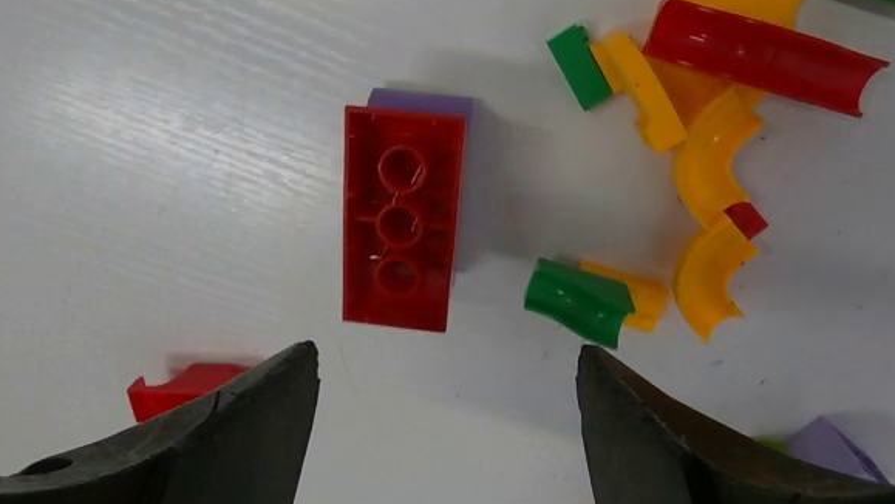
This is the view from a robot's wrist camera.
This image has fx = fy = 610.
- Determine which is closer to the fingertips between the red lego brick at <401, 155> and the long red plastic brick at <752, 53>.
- The red lego brick, it's closer.
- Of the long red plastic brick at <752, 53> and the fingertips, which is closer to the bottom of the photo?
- The fingertips are nearer the bottom of the photo than the long red plastic brick at <752, 53>.
